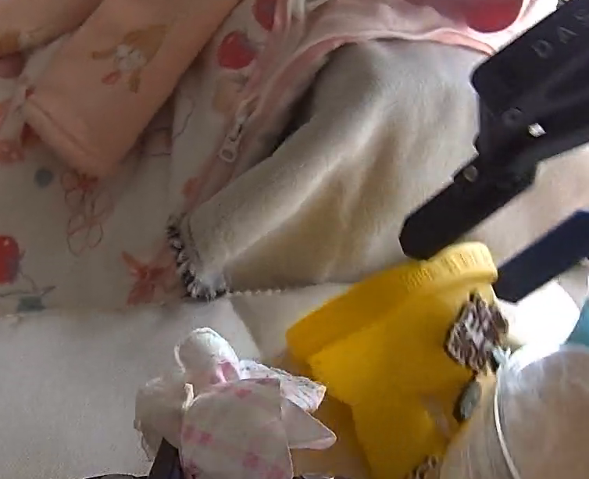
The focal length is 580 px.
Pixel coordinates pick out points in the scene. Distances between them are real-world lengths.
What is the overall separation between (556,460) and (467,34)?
0.234 metres

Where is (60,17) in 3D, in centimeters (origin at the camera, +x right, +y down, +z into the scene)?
(-15.9, -16.2, 37.1)

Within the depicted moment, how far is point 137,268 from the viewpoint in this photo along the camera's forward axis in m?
0.289

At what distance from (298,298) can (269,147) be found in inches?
2.95

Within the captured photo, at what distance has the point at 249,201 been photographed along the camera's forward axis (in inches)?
9.53

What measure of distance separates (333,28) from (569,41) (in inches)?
5.19

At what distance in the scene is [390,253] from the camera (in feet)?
0.987

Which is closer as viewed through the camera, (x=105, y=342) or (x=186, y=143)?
(x=105, y=342)

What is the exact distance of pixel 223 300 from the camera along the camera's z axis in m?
0.273

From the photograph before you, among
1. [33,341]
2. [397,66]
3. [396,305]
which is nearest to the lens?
[396,305]

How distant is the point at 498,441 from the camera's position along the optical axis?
10.7 cm

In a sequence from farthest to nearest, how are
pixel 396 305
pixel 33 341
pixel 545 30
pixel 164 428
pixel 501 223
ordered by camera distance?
1. pixel 501 223
2. pixel 33 341
3. pixel 396 305
4. pixel 545 30
5. pixel 164 428

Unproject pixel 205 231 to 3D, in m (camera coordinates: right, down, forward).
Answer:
(-0.036, -0.003, 0.239)

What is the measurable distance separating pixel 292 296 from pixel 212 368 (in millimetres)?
160

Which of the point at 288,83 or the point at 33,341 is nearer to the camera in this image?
the point at 33,341

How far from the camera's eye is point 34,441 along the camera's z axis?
18.1cm

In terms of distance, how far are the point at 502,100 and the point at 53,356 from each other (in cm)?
18.7

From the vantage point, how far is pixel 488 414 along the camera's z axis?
117 mm

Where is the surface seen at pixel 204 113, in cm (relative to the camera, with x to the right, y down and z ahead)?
(-4.2, -6.1, 27.6)

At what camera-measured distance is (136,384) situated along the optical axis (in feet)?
0.712

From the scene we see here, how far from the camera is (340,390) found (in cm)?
21.8

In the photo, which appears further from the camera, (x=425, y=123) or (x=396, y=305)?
(x=425, y=123)

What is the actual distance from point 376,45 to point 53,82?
0.181 m
